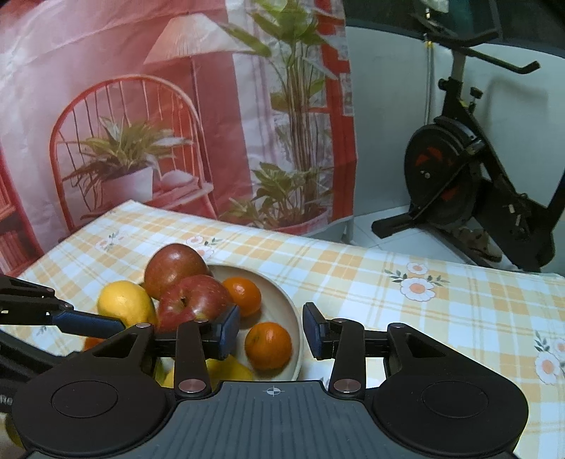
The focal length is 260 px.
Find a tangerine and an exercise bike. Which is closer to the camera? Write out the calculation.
Tangerine: pixel (267, 341), depth ≈ 17.2 cm
Exercise bike: pixel (450, 191), depth ≈ 89.9 cm
Depths: 17.2 < 89.9
Answer: tangerine
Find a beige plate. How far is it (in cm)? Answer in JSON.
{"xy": [277, 308], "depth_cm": 21.6}
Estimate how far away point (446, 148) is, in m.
0.84
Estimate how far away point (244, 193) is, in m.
0.75
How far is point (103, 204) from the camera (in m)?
0.58
